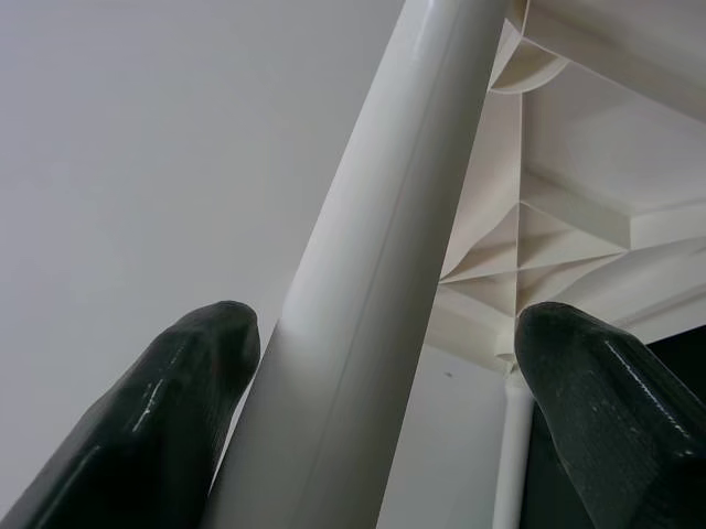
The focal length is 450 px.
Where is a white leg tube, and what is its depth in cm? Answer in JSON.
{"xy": [307, 462], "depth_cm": 7.1}
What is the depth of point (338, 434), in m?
0.074
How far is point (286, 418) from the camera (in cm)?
7.5
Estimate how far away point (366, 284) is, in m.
0.087
